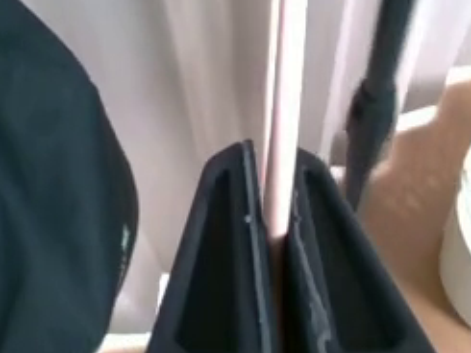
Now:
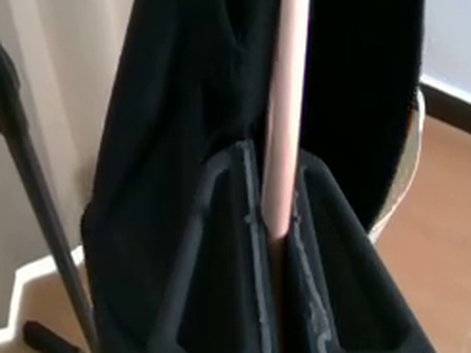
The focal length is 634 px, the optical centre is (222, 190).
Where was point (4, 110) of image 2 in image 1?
[365, 146]
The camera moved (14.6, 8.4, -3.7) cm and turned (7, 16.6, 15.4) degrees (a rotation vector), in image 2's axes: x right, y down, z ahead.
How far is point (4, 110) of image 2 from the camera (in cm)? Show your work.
Match in image 1: (365, 146)
Lens distortion: small
Without the rotation = (365, 146) rotated by (-7, -16.6, -15.4) degrees = (175, 212)
Disparity in x = 175 − 4 = 171 px
Pixels from centre = 175 − 222 = -47 px
Depth = (focal length × move right − pixels from centre × move ahead) / disparity = (634 × 14.6 − (-47) × (-3.7)) / 171 = (9256.4 − 173.9) / 171 = 9082.5 / 171 = 53.1 cm
